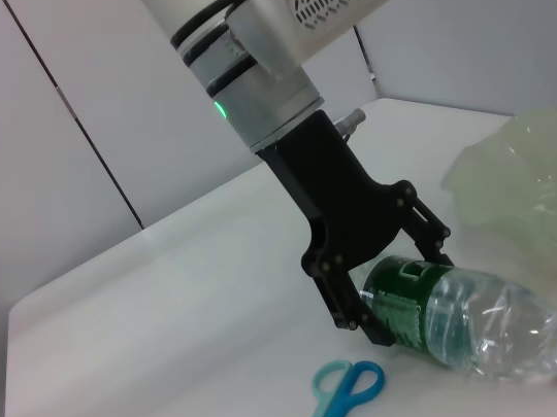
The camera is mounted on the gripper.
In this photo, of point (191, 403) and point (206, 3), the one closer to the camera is point (206, 3).
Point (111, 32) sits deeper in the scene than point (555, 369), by four hundred sixty-seven millimetres.
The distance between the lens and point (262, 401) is four hundred forty-seven millimetres.
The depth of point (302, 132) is three hundred forty-eight millimetres.
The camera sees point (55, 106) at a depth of eight hundred five millimetres.
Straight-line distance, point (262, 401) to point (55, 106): five hundred twenty-three millimetres.
